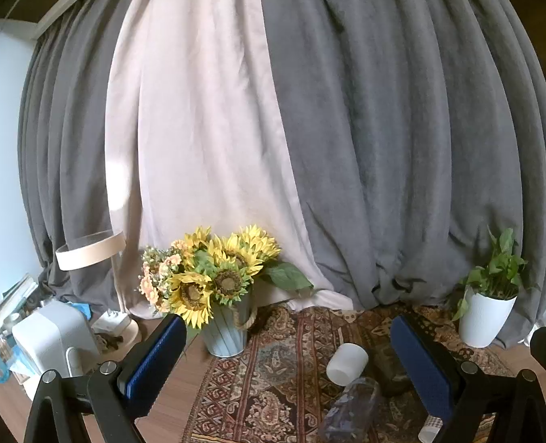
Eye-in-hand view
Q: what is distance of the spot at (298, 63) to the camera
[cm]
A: ~46.2cm
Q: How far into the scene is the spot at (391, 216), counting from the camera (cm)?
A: ~49.6cm
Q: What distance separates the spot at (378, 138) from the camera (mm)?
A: ~441mm
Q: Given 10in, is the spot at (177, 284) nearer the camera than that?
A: no
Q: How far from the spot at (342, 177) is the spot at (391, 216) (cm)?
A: ~14.3cm
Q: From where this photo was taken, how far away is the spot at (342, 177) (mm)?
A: ~470mm
